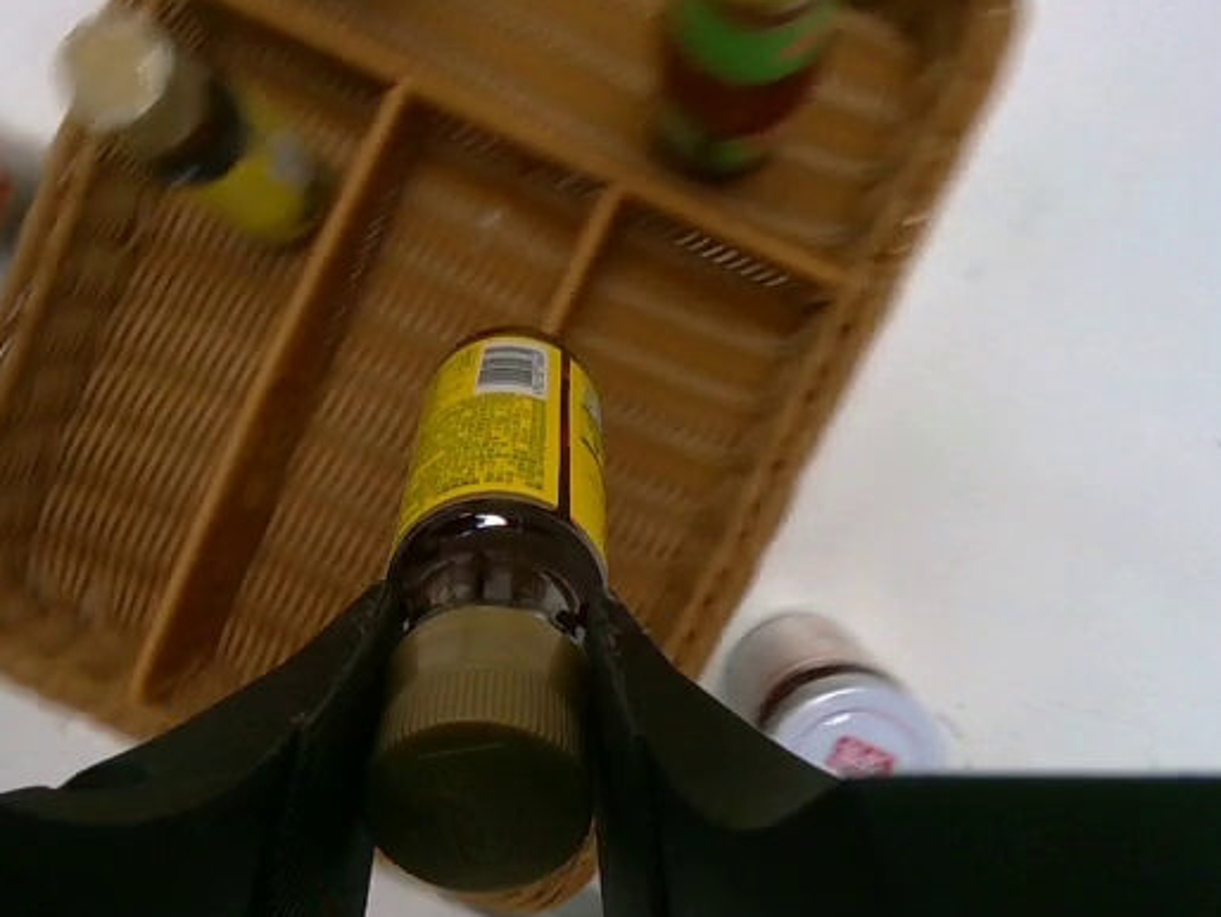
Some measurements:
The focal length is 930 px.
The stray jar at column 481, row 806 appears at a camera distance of 11 cm.
